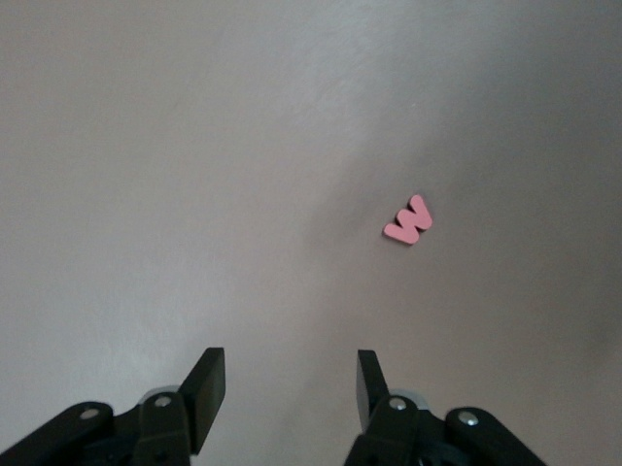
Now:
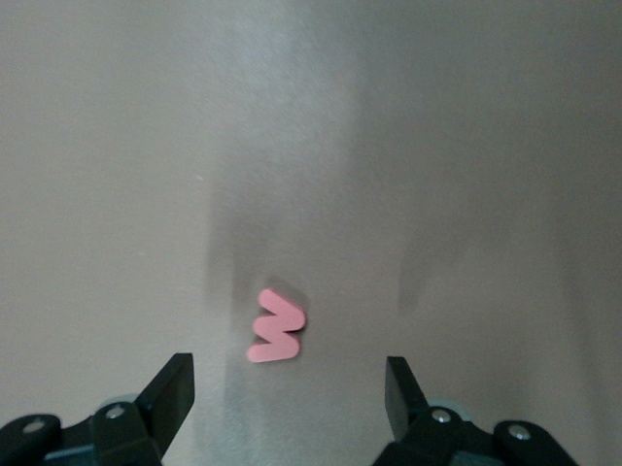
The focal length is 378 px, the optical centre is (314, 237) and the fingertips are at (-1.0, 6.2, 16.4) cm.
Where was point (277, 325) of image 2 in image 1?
[412, 219]
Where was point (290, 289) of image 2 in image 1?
[428, 201]
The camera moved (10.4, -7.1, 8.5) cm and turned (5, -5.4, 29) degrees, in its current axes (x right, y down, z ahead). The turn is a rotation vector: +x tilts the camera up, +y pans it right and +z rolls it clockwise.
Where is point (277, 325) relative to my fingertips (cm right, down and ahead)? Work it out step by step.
Match in image 1: (412, 219)
Lens distortion: small
Corrected for the turn = (412, 219) rotated by (-5, 5.4, -29) degrees = (435, 195)
Disparity in x = 435 - 277 = 158 px
Pixels from centre = 435 - 314 = 121 px
Depth = (focal length · move right - pixels from centre · move ahead) / disparity = (378 · 10.4 - 121 · 8.5) / 158 = (3931.2 - 1028.5) / 158 = 2902.7 / 158 = 18.4 cm
Right of the camera = (x - centre x) · depth / focal length = (277 - 314) · 18.4 / 378 = -1.8 cm
Down from the camera = (y - centre y) · depth / focal length = (325 - 237) · 18.4 / 378 = 4.3 cm
Offset = (right, down, depth) - fingertips = (-1.8, 4.3, 18.4) - (-1.0, 6.2, 16.4) = (-0.8, -1.9, 2.0) cm
Is that point where the fingertips would close? no
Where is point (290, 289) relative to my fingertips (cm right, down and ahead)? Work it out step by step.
Match in image 1: (428, 201)
Lens distortion: small
Corrected for the turn = (428, 201) rotated by (-5, 5.4, -29) degrees = (441, 172)
Disparity in x = 441 - 290 = 151 px
Pixels from centre = 441 - 314 = 127 px
Depth = (focal length · move right - pixels from centre · move ahead) / disparity = (378 · 10.4 - 127 · 8.5) / 151 = (3931.2 - 1079.5) / 151 = 2851.7 / 151 = 18.9 cm
Right of the camera = (x - centre x) · depth / focal length = (290 - 314) · 18.9 / 378 = -1.2 cm
Down from the camera = (y - centre y) · depth / focal length = (289 - 237) · 18.9 / 378 = 2.6 cm
Offset = (right, down, depth) - fingertips = (-1.2, 2.6, 18.9) - (-1.0, 6.2, 16.4) = (-0.2, -3.6, 2.5) cm
Is that point where the fingertips would close? no
